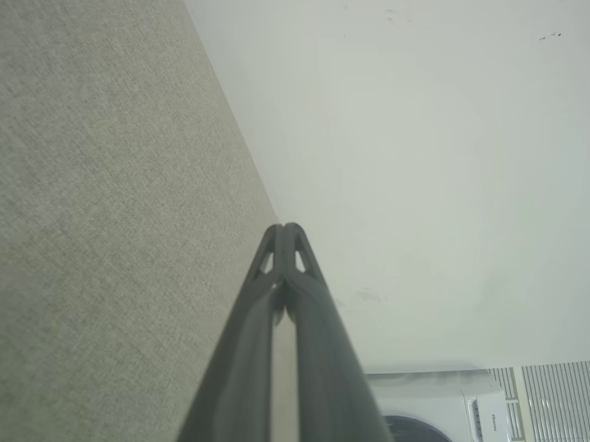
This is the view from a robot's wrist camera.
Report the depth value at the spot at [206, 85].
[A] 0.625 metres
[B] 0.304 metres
B
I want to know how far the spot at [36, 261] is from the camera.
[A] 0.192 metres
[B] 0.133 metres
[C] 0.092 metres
B
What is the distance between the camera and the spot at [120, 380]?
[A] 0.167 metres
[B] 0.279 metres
A
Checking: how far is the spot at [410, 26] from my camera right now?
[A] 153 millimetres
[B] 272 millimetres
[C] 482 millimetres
C
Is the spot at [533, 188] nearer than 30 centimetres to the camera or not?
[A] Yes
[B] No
B
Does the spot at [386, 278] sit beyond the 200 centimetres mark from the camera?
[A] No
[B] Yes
A
